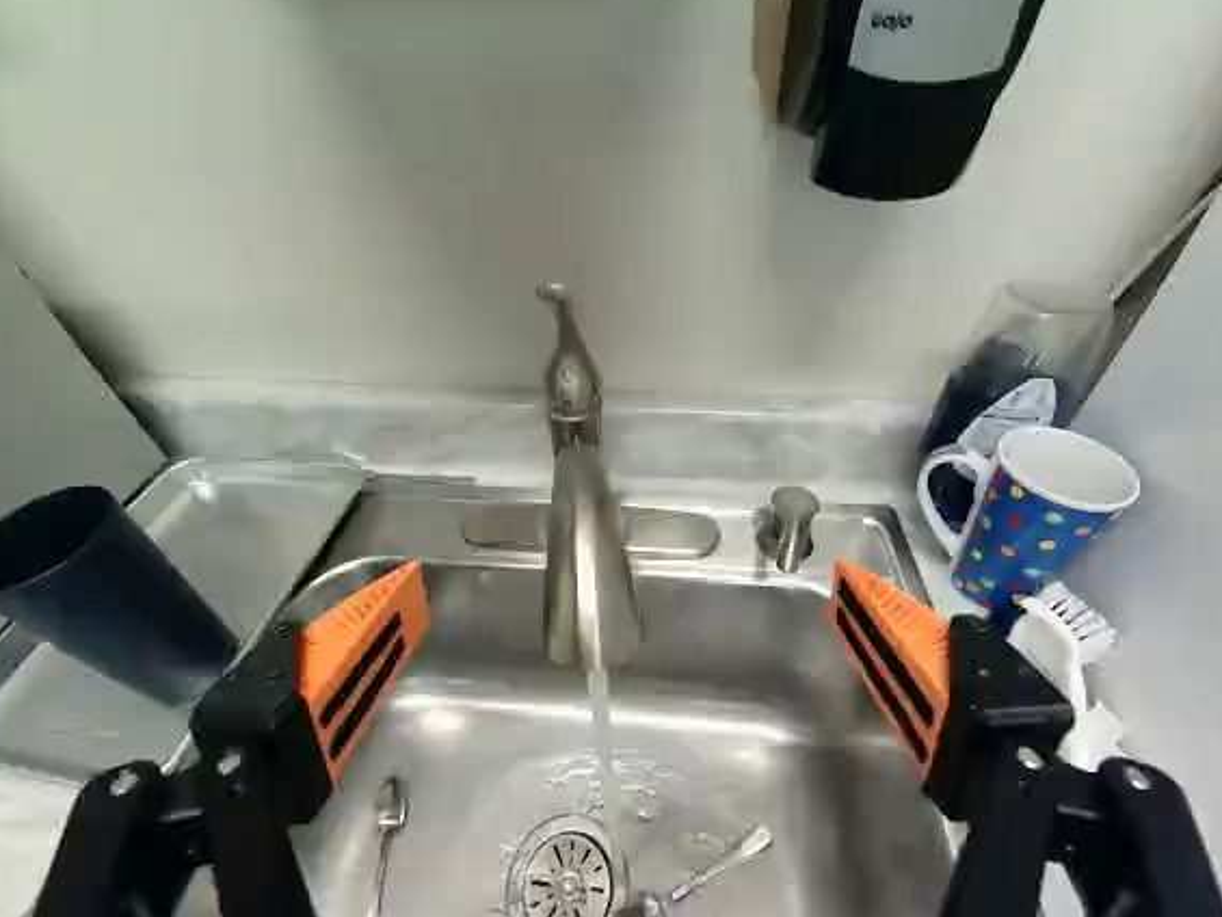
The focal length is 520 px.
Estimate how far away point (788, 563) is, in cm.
48.7
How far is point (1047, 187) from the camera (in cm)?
38.0
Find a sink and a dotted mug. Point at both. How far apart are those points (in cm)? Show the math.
Sink: pixel (766, 747), depth ≈ 55.2 cm
Dotted mug: pixel (1037, 511), depth ≈ 36.2 cm
Gap in the image plane ≈ 30.5 cm
Depth gap = 55.2 − 36.2 = 19.0 cm
Straight-line distance = √(gap in the image plane² + depth gap²) = √(30.5² + 19.0²) = 35.9 cm
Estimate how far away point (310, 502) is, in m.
0.562
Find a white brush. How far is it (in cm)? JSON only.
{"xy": [1071, 623], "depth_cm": 38.7}
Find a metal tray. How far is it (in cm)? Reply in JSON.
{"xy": [282, 528], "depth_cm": 53.8}
